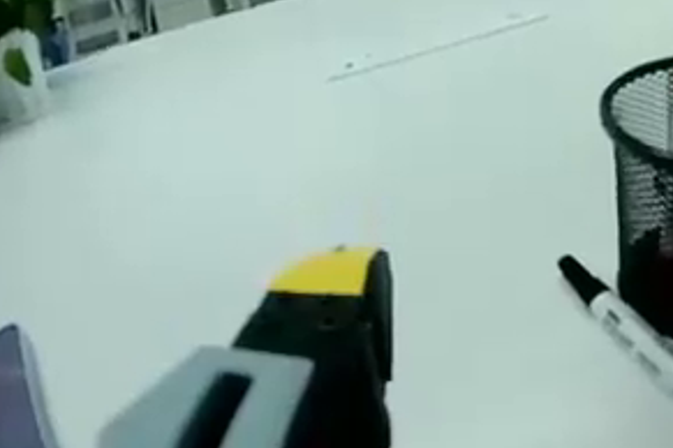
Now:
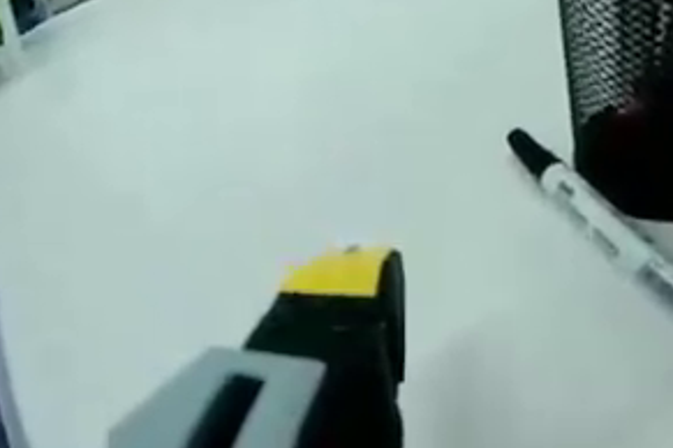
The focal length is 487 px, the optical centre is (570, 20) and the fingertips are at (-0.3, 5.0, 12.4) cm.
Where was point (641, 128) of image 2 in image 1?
out of view
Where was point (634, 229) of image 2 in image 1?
out of view
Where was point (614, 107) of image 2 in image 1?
[656, 238]
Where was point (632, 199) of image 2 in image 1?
[670, 325]
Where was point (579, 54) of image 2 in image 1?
[632, 208]
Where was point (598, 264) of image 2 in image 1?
[640, 381]
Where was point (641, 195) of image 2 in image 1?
out of view
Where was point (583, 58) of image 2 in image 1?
[636, 215]
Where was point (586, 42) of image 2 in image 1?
[640, 203]
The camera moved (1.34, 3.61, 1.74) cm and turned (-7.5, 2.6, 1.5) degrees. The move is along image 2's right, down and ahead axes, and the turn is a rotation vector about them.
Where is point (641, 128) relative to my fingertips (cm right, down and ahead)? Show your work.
Match in image 1: out of view, so can't triangulate
Depth by eye ≈ 15.0 cm
Right of the camera = (x - centre x) · depth / focal length = (641 - 570) · 15.0 / 487 = 2.2 cm
Down from the camera = (y - centre y) · depth / focal length = (128 - 20) · 15.0 / 487 = 3.3 cm
Offset = (right, down, depth) - fingertips = (2.2, 3.3, 15.0) - (-0.3, 5.0, 12.4) = (2.5, -1.7, 2.6) cm
Between the fingers? no
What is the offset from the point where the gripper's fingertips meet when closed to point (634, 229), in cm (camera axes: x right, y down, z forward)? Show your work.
Match in image 1: out of view, so can't triangulate
Depth by eye ≈ 15.2 cm
Right of the camera ≈ 2.2 cm
Down from the camera ≈ 7.1 cm
Offset = (right, down, depth) - fingertips = (2.2, 7.1, 15.2) - (-0.3, 5.0, 12.4) = (2.5, 2.1, 2.8) cm
Between the fingers? no
